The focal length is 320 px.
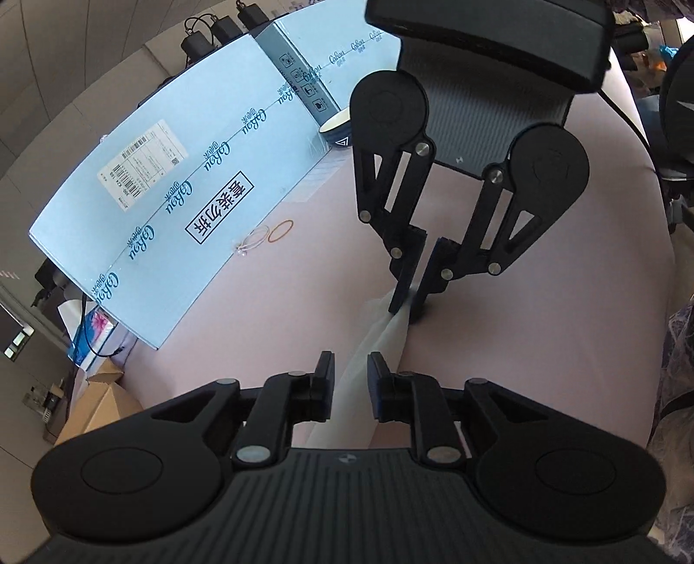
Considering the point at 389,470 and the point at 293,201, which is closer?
the point at 389,470

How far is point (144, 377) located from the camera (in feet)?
1.330

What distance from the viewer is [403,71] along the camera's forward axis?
131 mm

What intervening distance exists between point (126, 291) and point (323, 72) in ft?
1.732

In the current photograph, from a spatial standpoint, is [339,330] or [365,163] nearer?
[365,163]

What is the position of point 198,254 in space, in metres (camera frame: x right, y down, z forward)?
(-0.230, -0.044, 0.463)

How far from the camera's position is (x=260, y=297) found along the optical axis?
0.355m

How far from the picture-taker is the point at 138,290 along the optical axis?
1.339 ft

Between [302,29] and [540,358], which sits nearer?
[540,358]

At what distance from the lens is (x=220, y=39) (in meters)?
0.515

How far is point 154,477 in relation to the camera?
4.4cm

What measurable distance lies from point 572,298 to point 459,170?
0.101 meters

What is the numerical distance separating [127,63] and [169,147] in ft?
14.291

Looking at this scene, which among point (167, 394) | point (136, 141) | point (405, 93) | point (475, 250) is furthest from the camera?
point (136, 141)

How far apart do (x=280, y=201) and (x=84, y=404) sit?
52.4 cm

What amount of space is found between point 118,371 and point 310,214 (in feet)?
1.467

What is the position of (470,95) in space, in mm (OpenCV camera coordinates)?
(57, -87, 124)

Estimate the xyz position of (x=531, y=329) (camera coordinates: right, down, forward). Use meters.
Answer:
(0.104, 0.027, 0.163)

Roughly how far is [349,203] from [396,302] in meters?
0.211

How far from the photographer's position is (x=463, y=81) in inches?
4.77

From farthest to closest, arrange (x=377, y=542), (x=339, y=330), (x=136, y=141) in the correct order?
(x=136, y=141) > (x=339, y=330) > (x=377, y=542)

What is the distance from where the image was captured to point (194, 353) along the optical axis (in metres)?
0.360

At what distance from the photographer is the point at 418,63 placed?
0.126m
